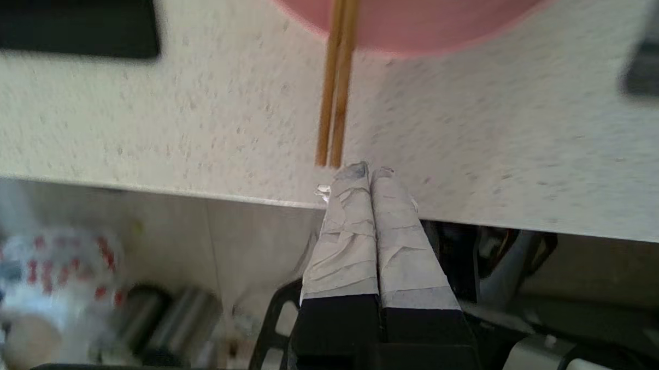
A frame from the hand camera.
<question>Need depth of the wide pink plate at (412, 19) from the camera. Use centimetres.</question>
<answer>20.1cm</answer>
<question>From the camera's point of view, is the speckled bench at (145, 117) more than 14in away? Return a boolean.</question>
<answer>false</answer>
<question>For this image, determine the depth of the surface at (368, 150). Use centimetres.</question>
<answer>25.3cm</answer>
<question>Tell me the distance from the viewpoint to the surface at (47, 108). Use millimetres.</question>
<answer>267mm</answer>
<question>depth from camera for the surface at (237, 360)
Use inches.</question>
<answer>59.4in</answer>
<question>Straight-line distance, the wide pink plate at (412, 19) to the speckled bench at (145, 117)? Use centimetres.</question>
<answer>19.7cm</answer>
